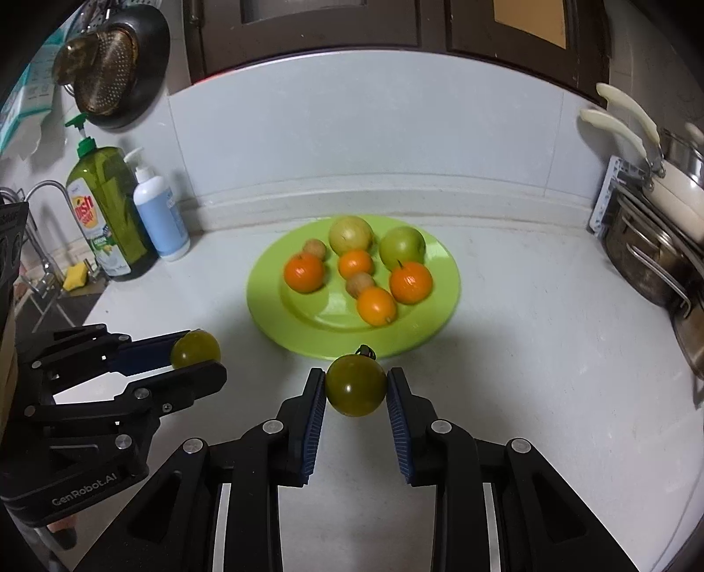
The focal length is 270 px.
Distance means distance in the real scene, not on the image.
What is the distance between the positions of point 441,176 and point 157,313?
0.43 metres

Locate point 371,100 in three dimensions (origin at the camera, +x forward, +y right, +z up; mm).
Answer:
(280, 20, 262)

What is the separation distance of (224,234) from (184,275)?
0.10 metres

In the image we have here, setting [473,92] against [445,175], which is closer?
[473,92]

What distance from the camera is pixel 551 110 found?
0.25 metres

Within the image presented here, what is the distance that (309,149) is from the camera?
332mm

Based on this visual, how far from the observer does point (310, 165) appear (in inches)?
13.77

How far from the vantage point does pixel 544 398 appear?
18.2cm

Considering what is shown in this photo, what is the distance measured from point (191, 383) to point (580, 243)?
541mm

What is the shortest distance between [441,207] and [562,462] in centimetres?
36.2

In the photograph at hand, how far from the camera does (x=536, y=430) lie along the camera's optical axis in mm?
164

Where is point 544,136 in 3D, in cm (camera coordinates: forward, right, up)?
(28.3, 29.0, 25.6)

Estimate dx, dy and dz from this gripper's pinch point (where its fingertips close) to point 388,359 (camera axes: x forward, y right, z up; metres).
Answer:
(0.095, 0.026, -0.011)

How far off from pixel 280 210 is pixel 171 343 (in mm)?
306

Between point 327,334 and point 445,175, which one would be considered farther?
point 445,175

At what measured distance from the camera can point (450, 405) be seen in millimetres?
191

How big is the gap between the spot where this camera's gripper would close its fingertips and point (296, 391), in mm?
99

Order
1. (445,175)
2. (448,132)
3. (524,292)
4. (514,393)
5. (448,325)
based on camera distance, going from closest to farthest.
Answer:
(514,393) < (448,325) < (524,292) < (448,132) < (445,175)

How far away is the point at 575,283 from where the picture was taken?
0.28 m

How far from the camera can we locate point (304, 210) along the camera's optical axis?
387 mm

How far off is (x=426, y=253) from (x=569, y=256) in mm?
249

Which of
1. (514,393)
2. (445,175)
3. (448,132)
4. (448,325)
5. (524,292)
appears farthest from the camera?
(445,175)

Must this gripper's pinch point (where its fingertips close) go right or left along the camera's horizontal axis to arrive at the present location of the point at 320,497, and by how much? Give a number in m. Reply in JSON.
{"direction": "left", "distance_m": 0.025}

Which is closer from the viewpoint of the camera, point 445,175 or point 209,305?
point 209,305

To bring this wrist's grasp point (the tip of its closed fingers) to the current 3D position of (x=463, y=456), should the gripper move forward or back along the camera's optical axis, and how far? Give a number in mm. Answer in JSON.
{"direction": "back", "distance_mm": 66}

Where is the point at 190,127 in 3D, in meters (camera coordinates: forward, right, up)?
(0.285, -0.245, 0.259)

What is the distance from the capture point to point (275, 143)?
32.1cm
